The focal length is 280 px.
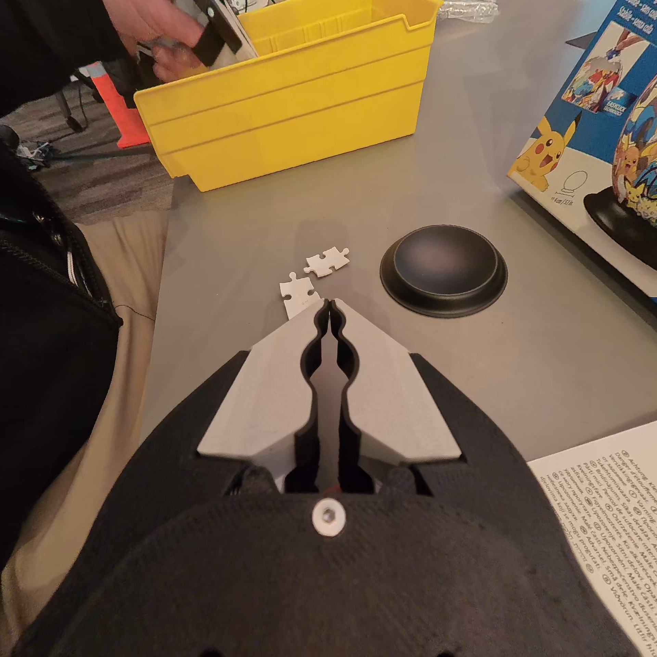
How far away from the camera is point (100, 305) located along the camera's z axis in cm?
23.3

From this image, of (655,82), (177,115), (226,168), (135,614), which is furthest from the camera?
(226,168)

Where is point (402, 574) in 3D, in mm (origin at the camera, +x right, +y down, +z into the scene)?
(12, 38, 43)

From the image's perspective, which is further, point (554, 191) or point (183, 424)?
point (554, 191)

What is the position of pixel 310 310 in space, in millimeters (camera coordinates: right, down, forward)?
(-8, -8, 120)

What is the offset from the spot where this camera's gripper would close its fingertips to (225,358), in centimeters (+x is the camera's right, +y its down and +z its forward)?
(-7.6, 3.7, 5.0)

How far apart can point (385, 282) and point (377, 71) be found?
0.216 m

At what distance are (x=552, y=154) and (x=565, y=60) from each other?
312 millimetres

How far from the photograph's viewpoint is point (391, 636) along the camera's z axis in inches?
1.48

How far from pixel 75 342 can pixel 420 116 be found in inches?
17.00

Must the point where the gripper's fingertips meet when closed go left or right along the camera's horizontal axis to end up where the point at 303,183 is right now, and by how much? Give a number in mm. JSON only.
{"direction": "left", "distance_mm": 29}

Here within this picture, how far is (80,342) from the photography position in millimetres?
207

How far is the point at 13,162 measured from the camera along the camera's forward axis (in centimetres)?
22.4

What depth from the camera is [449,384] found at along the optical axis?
3.29 inches

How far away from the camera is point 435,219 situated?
9.57 inches

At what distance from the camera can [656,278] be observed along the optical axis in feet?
0.507

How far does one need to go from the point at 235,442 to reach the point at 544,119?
290 millimetres

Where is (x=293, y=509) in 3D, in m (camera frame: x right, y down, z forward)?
(-0.006, 0.033, 0.051)

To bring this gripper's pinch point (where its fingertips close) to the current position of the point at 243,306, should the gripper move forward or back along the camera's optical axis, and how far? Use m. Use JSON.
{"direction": "forward", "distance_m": 0.074}

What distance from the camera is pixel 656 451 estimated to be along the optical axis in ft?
0.429

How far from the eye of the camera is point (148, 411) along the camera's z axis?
18.9 centimetres

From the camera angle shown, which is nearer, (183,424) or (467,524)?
(467,524)

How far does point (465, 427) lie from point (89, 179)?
9.477 ft

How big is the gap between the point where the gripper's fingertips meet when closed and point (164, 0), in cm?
36.8

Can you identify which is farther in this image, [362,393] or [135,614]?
[362,393]

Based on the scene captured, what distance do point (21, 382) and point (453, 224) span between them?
325mm

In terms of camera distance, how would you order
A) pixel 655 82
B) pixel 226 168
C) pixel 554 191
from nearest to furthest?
pixel 655 82 < pixel 554 191 < pixel 226 168
